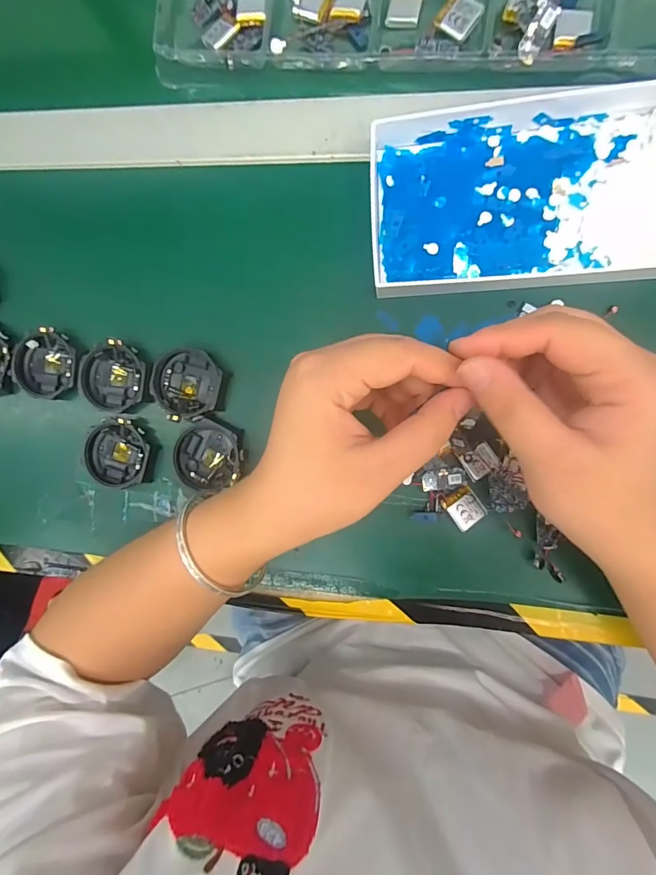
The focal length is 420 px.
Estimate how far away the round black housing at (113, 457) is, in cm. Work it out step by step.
Edge pixels: (118, 417), (118, 489)
Physical size ≈ 5.2 cm
Size in pixels = 489 - 417 = 72 px
Distance from the camera = focal length * physical size / size in pixels = 420 * 5.2 / 72 = 30.3 cm
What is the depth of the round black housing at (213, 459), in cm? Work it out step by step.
Edge pixels: (207, 418), (207, 493)
Physical size ≈ 5.3 cm
Size in pixels = 493 - 418 = 75 px
Distance from the camera = focal length * physical size / size in pixels = 420 * 5.3 / 75 = 29.7 cm
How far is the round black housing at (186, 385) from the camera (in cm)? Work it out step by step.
Edge pixels: (149, 385), (222, 385)
Physical size ≈ 5.1 cm
Size in pixels = 222 - 149 = 73 px
Distance from the camera = focal length * physical size / size in pixels = 420 * 5.1 / 73 = 29.3 cm
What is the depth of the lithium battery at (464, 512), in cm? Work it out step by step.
Edge pixels: (444, 495), (470, 529)
Physical size ≈ 2.7 cm
Size in pixels = sqrt((470 - 444)^2 + (529 - 495)^2) = 43 px
Distance from the camera = focal length * physical size / size in pixels = 420 * 2.7 / 43 = 26.4 cm
